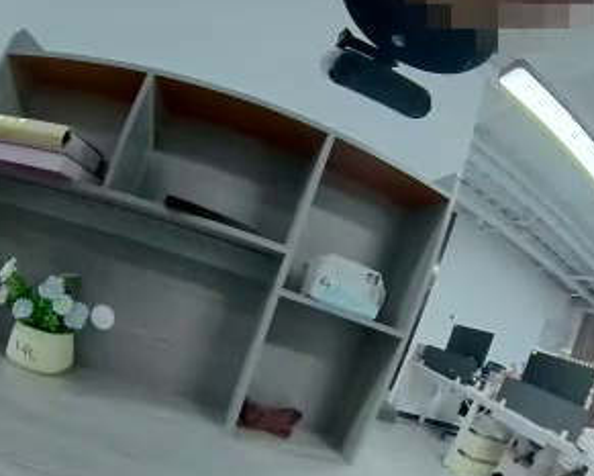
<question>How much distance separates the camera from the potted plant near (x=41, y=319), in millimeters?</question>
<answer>407 millimeters</answer>
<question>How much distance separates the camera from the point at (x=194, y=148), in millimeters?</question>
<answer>588 millimeters</answer>
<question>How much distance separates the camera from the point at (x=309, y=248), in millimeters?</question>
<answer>611 millimeters</answer>
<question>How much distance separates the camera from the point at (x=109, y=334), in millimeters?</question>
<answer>512 millimeters</answer>
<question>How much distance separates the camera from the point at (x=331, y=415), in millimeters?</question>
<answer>577 millimeters</answer>
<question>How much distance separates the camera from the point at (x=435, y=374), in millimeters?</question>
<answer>2816 millimeters</answer>
